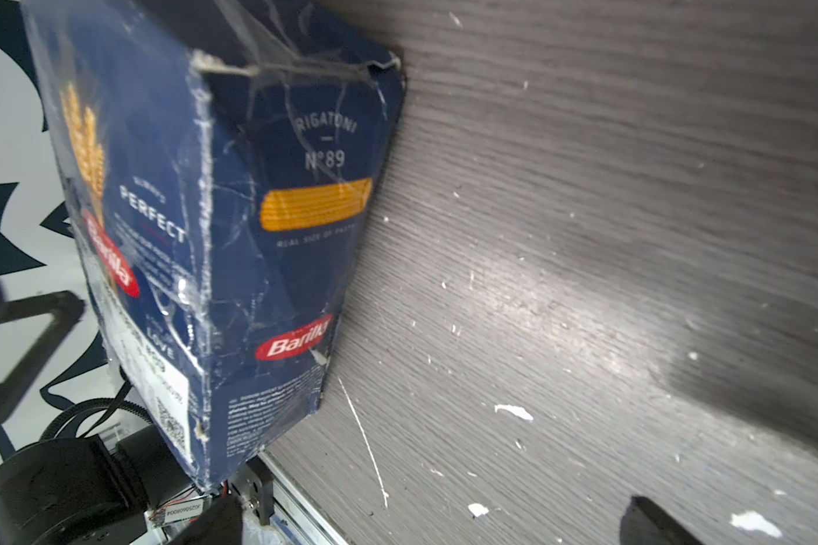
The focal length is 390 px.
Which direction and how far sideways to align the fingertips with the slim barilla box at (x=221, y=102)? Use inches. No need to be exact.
Roughly 2 in to the left for the slim barilla box at (x=221, y=102).
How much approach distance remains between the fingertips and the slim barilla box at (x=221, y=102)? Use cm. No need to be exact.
Roughly 4 cm ahead of the tips.
